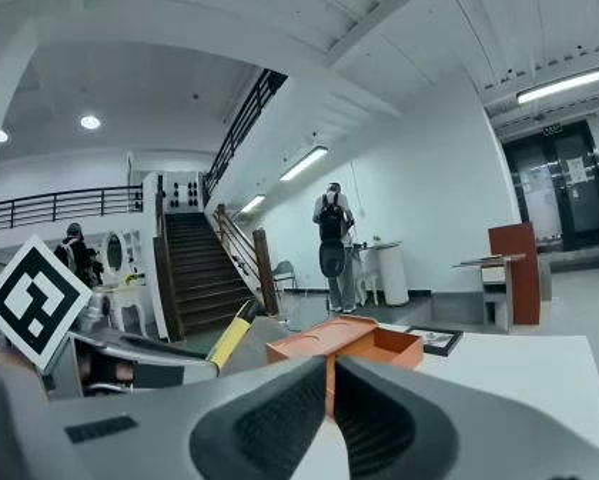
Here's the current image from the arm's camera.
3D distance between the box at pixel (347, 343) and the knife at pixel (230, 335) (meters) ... 0.306
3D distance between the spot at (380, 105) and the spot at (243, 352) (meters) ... 2.886
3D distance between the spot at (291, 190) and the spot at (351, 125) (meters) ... 2.062
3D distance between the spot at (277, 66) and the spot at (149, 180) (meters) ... 2.561
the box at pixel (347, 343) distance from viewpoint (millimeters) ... 429
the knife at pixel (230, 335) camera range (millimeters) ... 211
